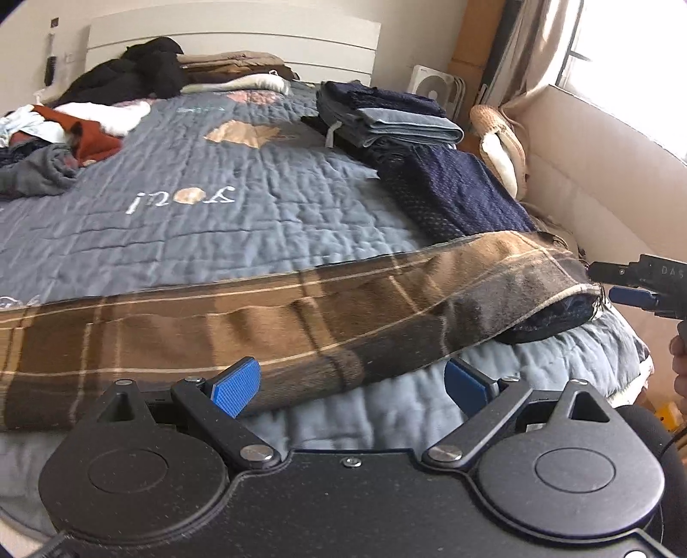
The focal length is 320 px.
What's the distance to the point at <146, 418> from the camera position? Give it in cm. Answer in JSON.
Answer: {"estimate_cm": 6.9}
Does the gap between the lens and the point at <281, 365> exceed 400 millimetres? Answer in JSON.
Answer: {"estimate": false}
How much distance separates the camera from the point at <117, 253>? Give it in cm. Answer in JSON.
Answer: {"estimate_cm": 37.4}
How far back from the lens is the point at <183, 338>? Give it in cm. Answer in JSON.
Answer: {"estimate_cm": 29.1}
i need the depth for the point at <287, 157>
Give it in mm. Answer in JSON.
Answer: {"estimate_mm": 719}
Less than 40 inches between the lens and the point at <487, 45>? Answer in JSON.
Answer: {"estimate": false}
